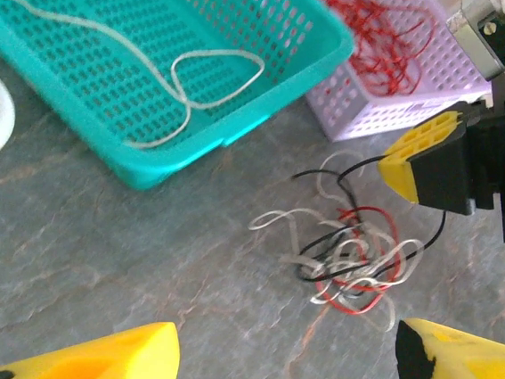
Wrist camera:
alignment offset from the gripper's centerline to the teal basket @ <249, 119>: 2.5 centimeters to the left, 2.4 centimeters up.
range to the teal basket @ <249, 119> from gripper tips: 17.2 centimeters.
